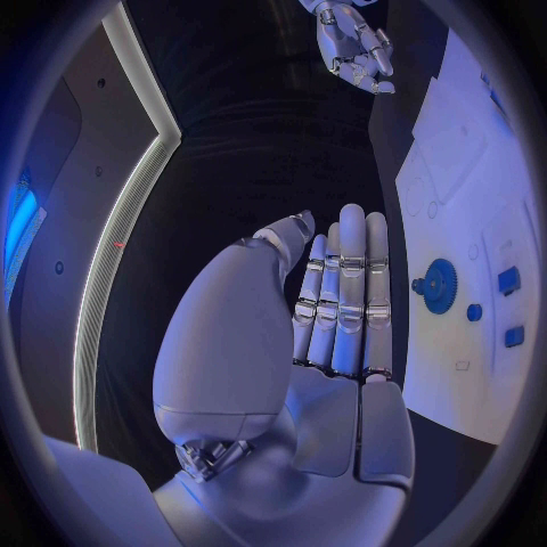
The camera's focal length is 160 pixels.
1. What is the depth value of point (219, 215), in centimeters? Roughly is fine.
about 83 cm
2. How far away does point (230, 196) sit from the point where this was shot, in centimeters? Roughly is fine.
about 84 cm
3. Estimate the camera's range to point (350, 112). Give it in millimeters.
about 729 mm
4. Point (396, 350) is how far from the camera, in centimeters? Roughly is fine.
about 24 cm
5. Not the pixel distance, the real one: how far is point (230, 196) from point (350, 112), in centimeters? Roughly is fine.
about 90 cm
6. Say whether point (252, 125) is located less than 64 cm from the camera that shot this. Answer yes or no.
no
